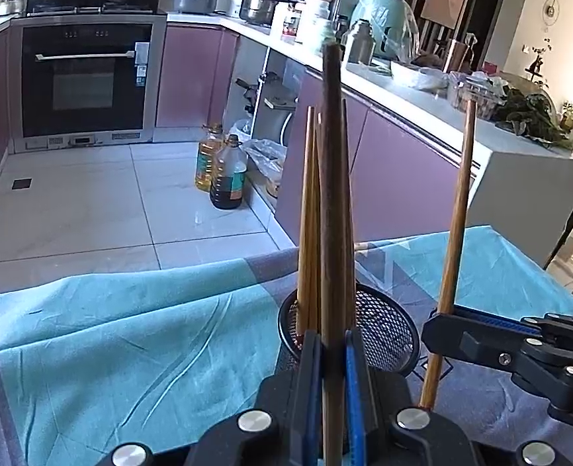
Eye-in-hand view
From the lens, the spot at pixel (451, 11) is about 10.9 feet away.
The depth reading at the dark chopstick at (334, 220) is 0.4 feet.
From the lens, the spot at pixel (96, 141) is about 7.2 feet away.
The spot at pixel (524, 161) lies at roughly 2.5 feet from the camera.
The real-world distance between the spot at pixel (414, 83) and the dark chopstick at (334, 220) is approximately 3.6 feet.
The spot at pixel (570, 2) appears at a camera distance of 10.9 feet.
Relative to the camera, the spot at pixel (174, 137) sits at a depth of 7.8 feet.
